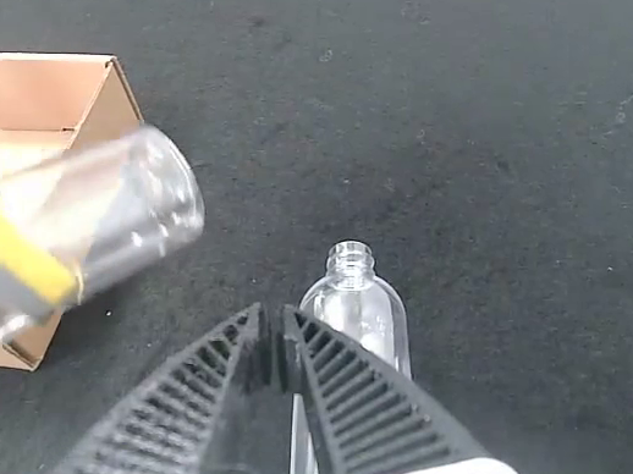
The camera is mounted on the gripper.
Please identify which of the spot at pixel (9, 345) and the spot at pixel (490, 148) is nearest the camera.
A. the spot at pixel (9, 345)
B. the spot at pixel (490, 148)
A. the spot at pixel (9, 345)
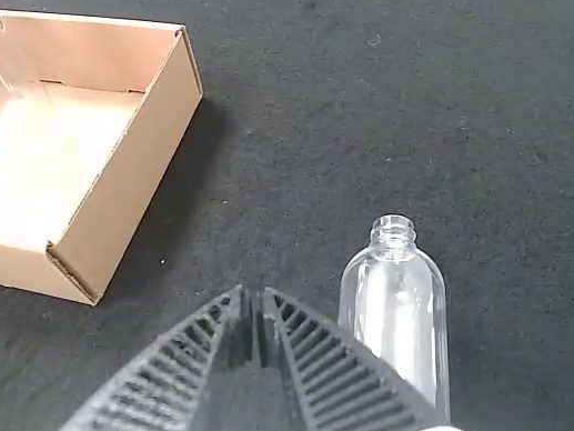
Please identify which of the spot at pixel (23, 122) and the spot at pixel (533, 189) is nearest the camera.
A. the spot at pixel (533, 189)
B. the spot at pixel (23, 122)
A. the spot at pixel (533, 189)
